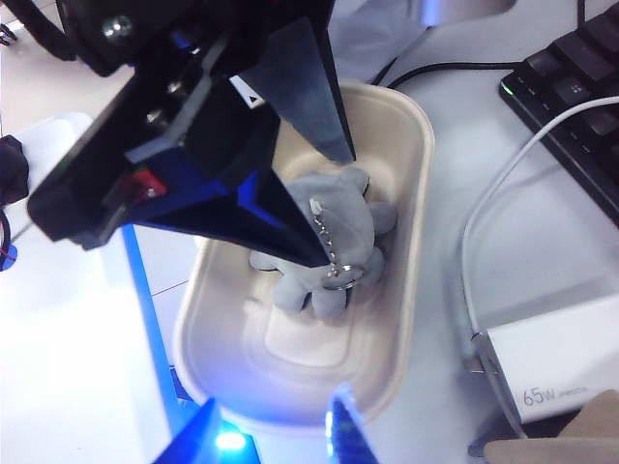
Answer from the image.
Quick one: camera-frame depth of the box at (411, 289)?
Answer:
20.3cm.
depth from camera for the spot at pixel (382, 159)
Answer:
27.9cm.
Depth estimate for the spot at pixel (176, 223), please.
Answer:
14.1cm.
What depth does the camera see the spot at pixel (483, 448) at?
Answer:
21.7cm.
